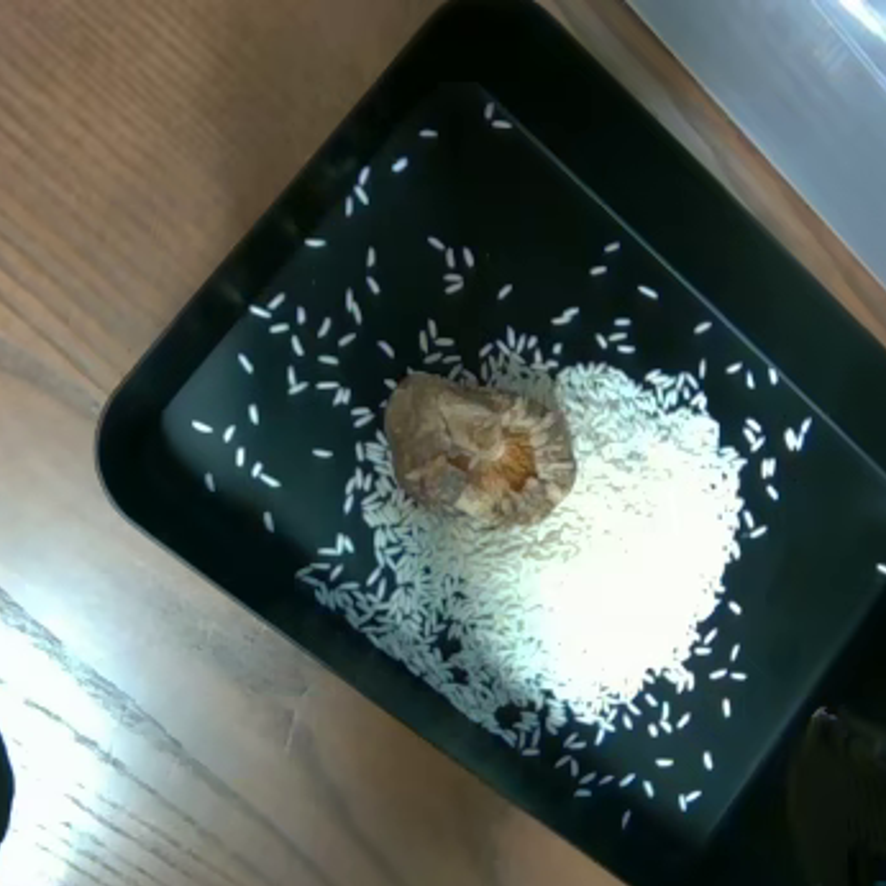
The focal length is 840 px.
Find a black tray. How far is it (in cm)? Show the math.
Location: (536, 188)
Edge pixels: (403, 717), (779, 247)
Span in the image = sqrt((779 - 403)^2 + (717 - 247)^2) = 602 px
True span ≈ 19.7 cm
Distance = focal length * true span / span in the image = 840 * 19.7 / 602 = 27.5 cm
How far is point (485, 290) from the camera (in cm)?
27.9
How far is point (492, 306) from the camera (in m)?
0.280
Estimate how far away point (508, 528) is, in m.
0.283
